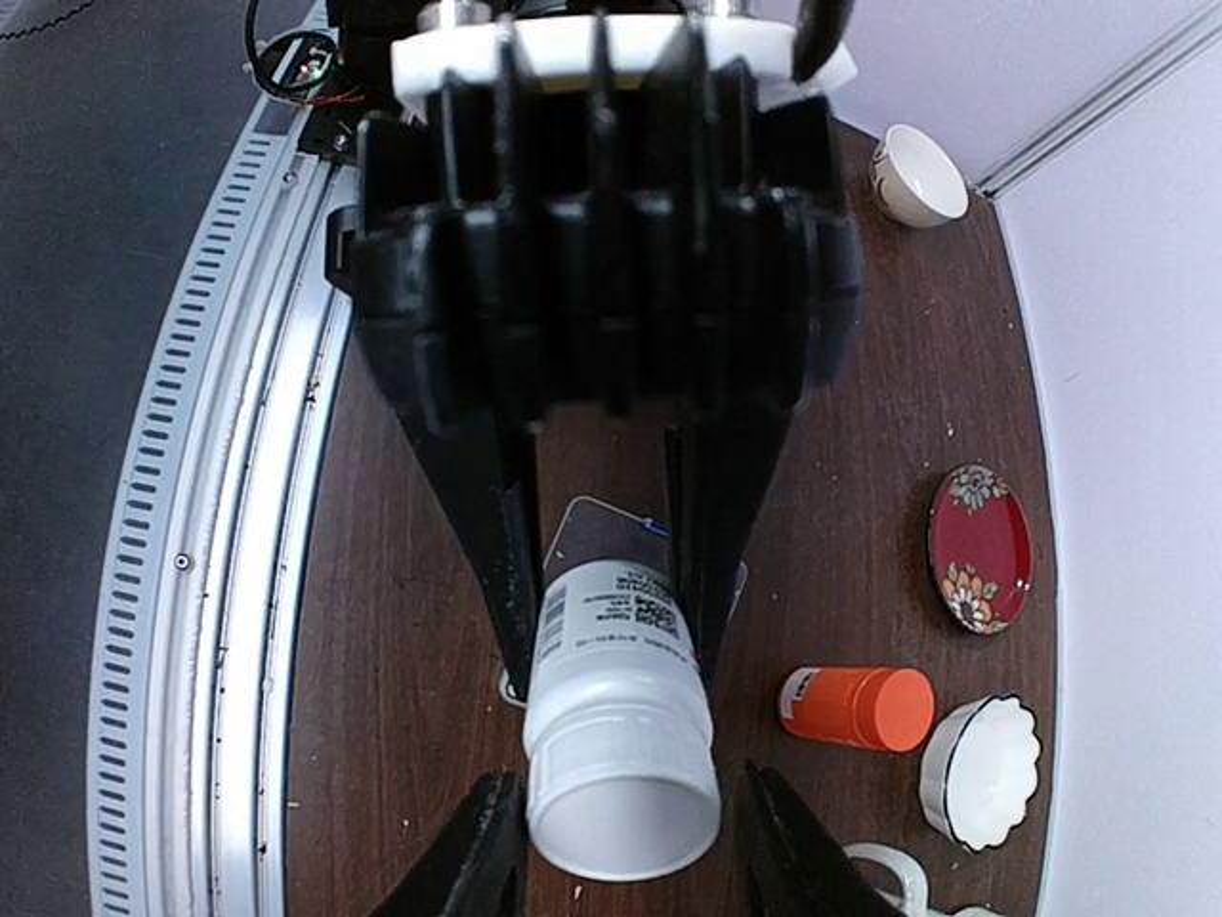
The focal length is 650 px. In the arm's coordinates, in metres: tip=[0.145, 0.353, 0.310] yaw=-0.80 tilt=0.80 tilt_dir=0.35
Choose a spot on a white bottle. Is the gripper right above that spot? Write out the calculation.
White bottle: pixel (617, 736)
Spot straight below the gripper: (631, 800)
Offset right in the image ≈ -0.005 m
Offset up in the image ≈ 0.012 m
Image right, in the arm's axes = (cos(yaw), sin(yaw)) = (cos(-0.80), sin(-0.80)) = (0.697, -0.717)
Image up, in the arm's axes = (-sin(yaw), cos(yaw)) = (0.717, 0.697)
Move = offset right × image right + offset up × image up = -0.005 × (0.697, -0.717) + 0.012 × (0.717, 0.697) = (0.005, 0.012) m
Target = tip + move = (0.145, 0.353) + (0.005, 0.012) = (0.150, 0.365) m
Distance to move = √(0.005² + 0.012²) = 0.013 m
Lined up (within 0.02 m)? 0.013 < 0.02, so yes
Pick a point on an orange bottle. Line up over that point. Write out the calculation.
Orange bottle: pixel (863, 707)
Spot straight below the gripper: (631, 800)
Offset right in the image ≈ 0.229 m
Offset up in the image ≈ -0.018 m, ignoring height (the point only appears above the landing spot because of the viewpoint)
Image right, in the arm's axes = (cos(yaw), sin(yaw)) = (cos(-0.80), sin(-0.80)) = (0.697, -0.717)
Image up, in the arm's axes = (-sin(yaw), cos(yaw)) = (0.717, 0.697)
Move = offset right × image right + offset up × image up = 0.229 × (0.697, -0.717) + (-0.018) × (0.717, 0.697) = (0.147, -0.177) m
Target = tip + move = (0.145, 0.353) + (0.147, -0.177) = (0.292, 0.176) m
Distance to move = √(0.147² + (-0.177)²) = 0.230 m
Lined up already (within 0.02 m)? 0.230 ≥ 0.02, so no
